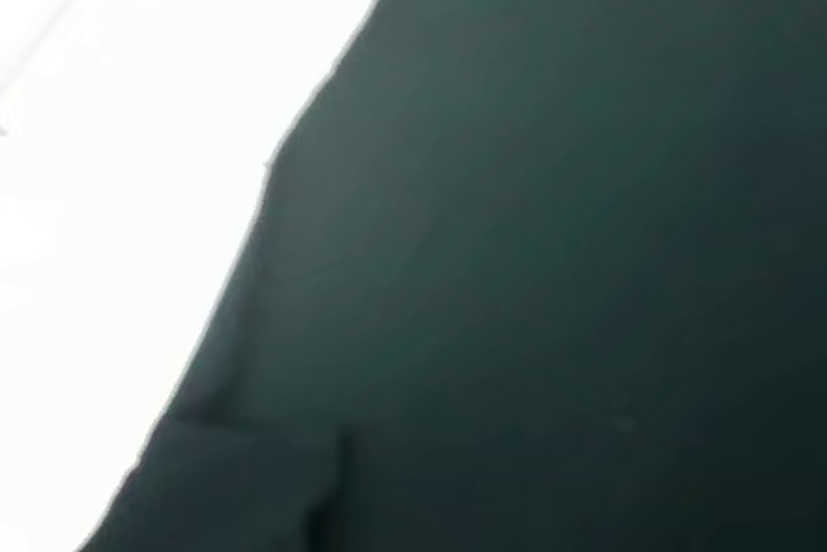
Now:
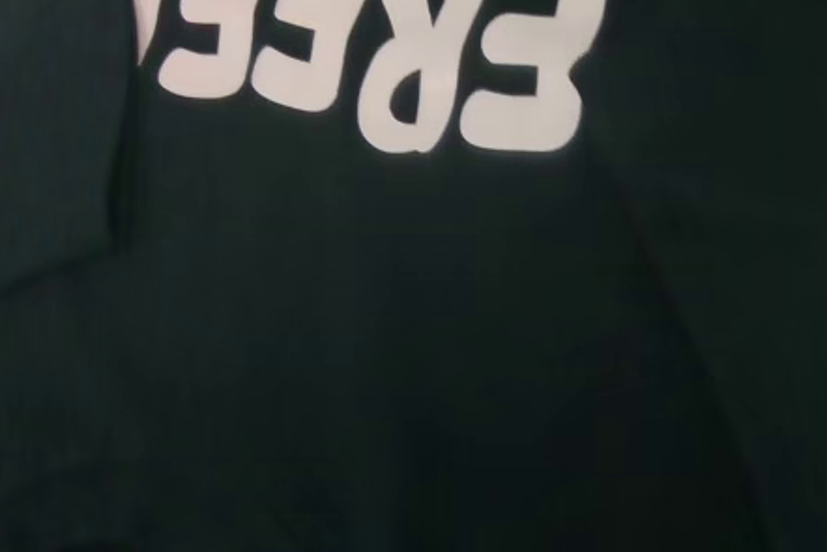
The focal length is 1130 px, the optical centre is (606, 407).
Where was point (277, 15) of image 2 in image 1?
out of view
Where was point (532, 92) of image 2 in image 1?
out of view
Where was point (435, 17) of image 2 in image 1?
out of view
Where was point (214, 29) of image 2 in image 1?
out of view
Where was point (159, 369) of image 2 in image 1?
out of view
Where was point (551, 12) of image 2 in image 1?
out of view
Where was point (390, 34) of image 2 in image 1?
out of view
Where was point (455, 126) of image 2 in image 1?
out of view
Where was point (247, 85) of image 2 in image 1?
out of view
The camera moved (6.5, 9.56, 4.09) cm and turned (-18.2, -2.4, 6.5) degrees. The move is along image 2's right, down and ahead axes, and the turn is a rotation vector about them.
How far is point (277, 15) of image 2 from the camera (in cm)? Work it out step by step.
Same point in image 1: out of view, so can't triangulate
Depth by eye ≈ 32.3 cm
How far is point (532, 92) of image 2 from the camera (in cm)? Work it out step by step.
Same point in image 1: out of view, so can't triangulate
Depth by eye ≈ 27.3 cm
